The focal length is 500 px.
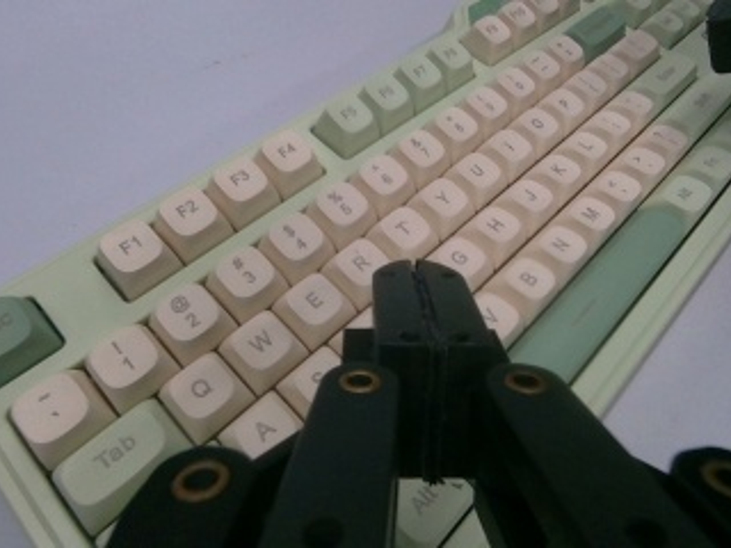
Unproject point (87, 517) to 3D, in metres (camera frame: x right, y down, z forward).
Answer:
(-0.062, 0.054, 0.109)

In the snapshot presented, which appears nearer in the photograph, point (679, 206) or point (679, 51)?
point (679, 206)

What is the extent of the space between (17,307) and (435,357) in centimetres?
11.2

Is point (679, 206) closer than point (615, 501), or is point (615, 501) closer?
point (615, 501)

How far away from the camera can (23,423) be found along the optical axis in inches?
4.45

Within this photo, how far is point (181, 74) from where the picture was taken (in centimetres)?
24.4

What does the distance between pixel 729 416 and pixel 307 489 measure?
16.6cm

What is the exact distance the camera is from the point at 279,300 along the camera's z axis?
0.140 meters

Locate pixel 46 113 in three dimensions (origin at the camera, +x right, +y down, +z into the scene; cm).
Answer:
(-14.6, -7.4, 22.4)

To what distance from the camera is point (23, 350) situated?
0.123 metres

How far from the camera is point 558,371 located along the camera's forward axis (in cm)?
13.6

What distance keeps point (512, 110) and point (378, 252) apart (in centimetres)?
9.0

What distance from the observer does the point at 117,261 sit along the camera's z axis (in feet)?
0.445

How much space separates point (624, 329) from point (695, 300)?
0.192 feet

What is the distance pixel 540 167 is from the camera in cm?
17.8

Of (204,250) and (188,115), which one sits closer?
(204,250)

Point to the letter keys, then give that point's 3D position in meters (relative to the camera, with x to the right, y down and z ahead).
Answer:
[515, 147], at (0.054, -0.046, 0.181)

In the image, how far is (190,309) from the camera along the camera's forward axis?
13.2 centimetres
